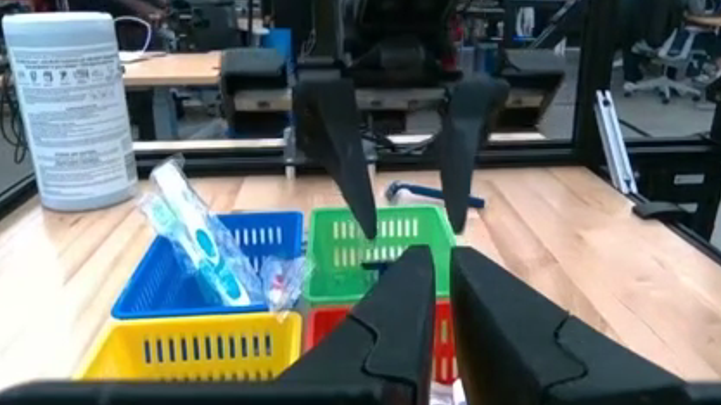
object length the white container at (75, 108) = 21.5 cm.
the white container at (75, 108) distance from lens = 59.5 cm.
